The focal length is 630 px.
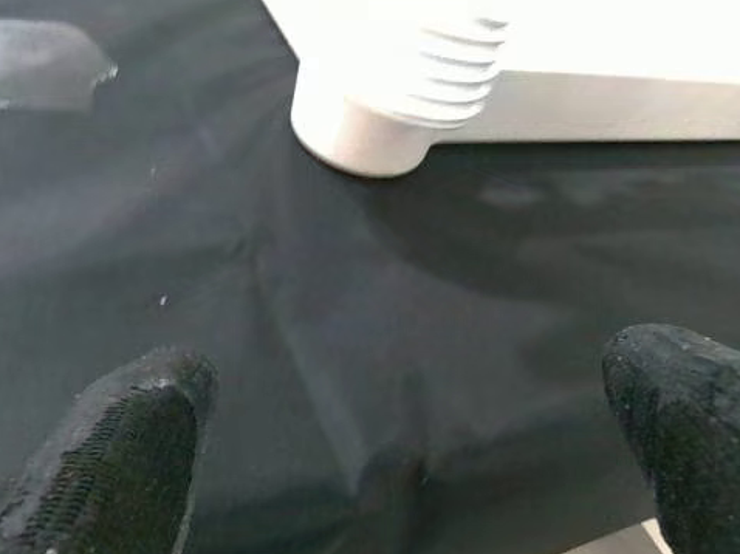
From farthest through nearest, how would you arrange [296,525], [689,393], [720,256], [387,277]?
1. [720,256]
2. [387,277]
3. [296,525]
4. [689,393]

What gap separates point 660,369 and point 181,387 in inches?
2.57

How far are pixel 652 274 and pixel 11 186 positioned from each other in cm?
21.2

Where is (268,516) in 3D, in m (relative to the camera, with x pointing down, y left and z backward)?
(0.052, 0.022, -0.137)

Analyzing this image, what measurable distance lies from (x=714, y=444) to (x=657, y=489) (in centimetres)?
1.4

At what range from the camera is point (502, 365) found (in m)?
0.181

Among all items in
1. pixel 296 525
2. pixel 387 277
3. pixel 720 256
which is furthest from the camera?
pixel 720 256

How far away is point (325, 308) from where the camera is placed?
17.6cm

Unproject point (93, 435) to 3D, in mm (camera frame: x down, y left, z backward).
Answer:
(18, 31, -71)

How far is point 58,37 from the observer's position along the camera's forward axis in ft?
0.722

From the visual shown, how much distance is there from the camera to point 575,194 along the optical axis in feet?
0.835

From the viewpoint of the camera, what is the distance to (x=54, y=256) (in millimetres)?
160

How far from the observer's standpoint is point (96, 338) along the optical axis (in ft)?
0.486

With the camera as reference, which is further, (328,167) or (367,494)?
(328,167)

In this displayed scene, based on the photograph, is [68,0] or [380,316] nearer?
[380,316]

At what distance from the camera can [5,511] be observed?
61mm

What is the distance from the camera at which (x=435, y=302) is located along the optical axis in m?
0.190

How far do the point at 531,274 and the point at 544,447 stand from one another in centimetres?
6.2

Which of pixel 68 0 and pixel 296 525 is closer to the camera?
pixel 296 525

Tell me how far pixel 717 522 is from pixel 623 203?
8.28 inches

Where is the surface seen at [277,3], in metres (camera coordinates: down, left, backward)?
(-0.111, 0.038, -0.261)

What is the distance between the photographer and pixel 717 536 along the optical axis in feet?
0.230

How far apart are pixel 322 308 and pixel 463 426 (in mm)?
50
